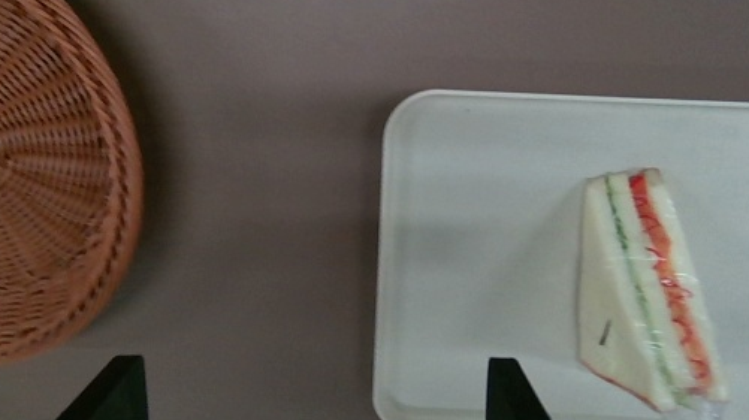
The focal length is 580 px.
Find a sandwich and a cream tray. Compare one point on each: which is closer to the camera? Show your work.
Sandwich: at (648, 292), depth ≈ 34.4 cm
Cream tray: at (482, 230), depth ≈ 40.5 cm
Compare the depths: 34.4 < 40.5
Closer to the camera: sandwich
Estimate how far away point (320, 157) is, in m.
0.397
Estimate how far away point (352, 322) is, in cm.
43.1
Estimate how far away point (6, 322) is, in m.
0.402
